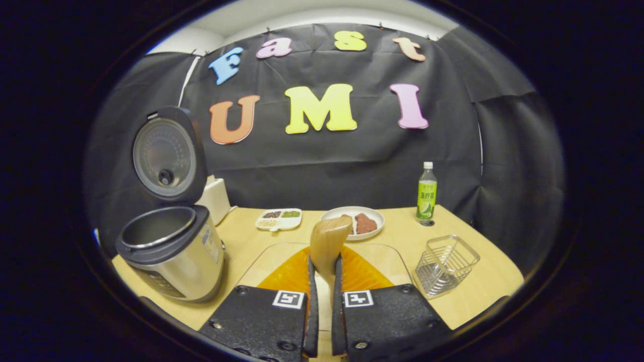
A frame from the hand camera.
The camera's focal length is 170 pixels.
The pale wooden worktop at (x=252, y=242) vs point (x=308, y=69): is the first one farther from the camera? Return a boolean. false
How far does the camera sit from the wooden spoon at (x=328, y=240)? 113 millimetres
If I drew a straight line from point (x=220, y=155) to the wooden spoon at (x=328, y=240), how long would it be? 840 millimetres
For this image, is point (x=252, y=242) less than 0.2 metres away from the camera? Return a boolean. false
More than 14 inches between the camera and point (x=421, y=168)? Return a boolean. true
